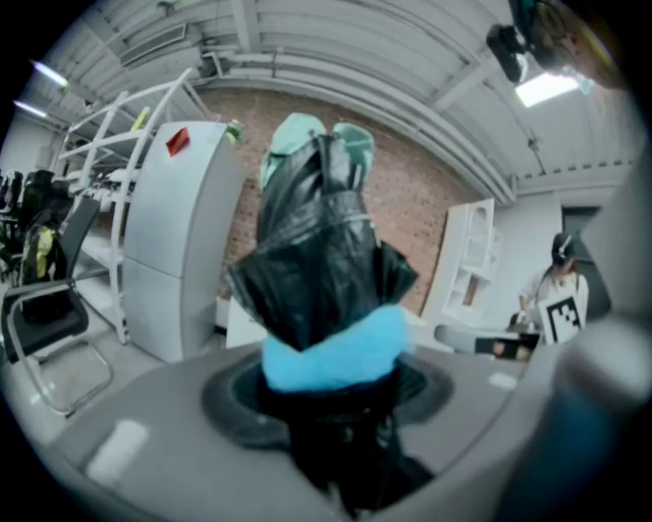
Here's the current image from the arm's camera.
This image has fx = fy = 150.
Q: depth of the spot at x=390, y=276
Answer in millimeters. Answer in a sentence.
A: Seen from the camera, the spot at x=390, y=276 lies at a depth of 69 mm.
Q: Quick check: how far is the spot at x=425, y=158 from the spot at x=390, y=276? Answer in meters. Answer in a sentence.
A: Measured in 3D, the distance from the spot at x=425, y=158 to the spot at x=390, y=276 is 2.105 m.
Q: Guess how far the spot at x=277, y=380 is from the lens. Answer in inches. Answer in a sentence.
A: The distance from the camera to the spot at x=277, y=380 is 2.5 in.
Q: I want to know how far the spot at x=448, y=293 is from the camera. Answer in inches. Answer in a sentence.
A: Measured from the camera, the spot at x=448, y=293 is 50.3 in away.
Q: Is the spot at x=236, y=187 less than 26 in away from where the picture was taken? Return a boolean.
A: False
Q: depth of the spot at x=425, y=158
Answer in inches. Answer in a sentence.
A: The camera sees the spot at x=425, y=158 at a depth of 55.1 in.
